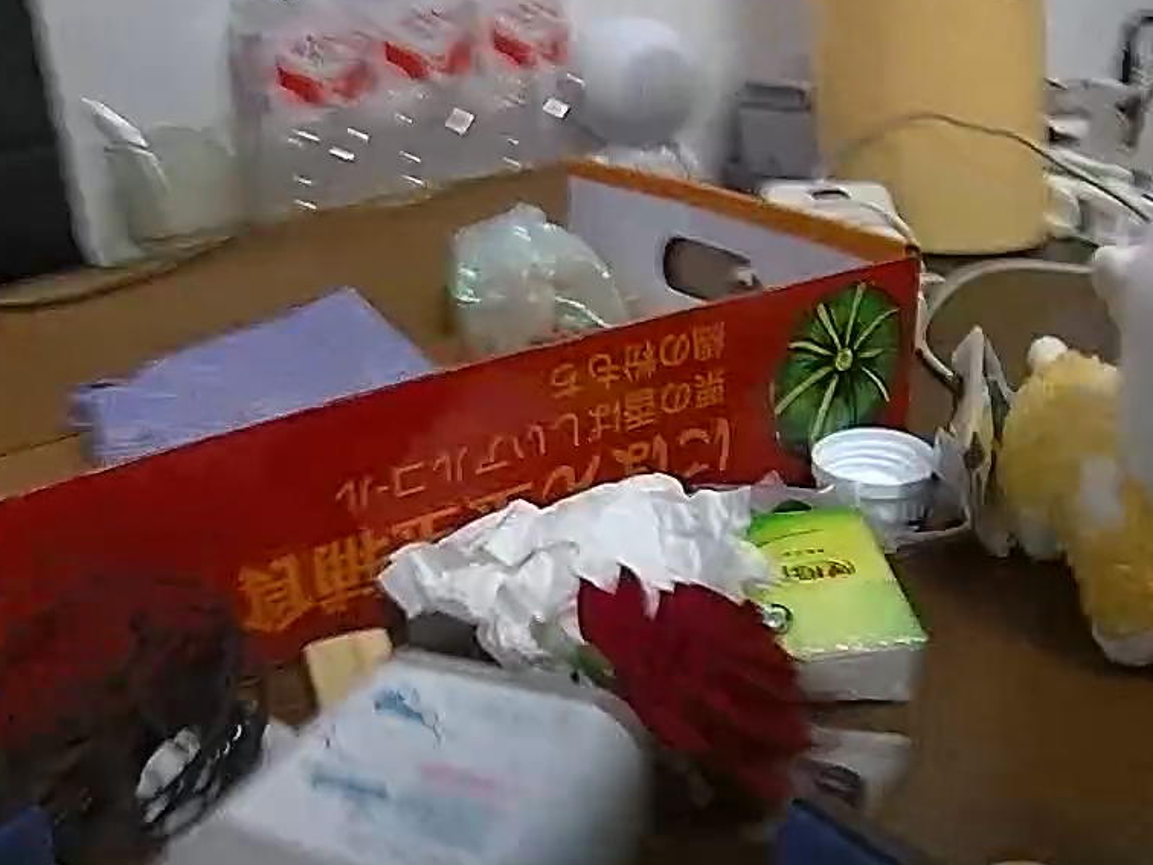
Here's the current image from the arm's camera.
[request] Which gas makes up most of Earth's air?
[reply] Nitrogen
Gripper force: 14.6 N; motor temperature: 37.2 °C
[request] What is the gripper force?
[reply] The gripper force is 14.6 N.
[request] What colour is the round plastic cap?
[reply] White
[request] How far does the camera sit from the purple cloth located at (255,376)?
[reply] The camera sees the purple cloth located at (255,376) at a depth of 44.9 cm.
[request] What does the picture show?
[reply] It shows a cluttered brown surface with a printed cardboard box and assorted household items around it.
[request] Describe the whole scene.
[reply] A red cardboard box with upside-down Japanese text sits on a brown surface, with a folded purple item and a crumpled clear plastic bag behind its front side. In front of it are crumpled white paper, a dark red flower-like object, a green pack, a white cap and a blurry white pack. A yellow and white plush-like object is on the right, and a tall yellow object and other clutter stand in the background.
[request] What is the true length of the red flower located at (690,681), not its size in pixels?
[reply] The physical length of the red flower located at (690,681) comes to roughly 5.4 cm.
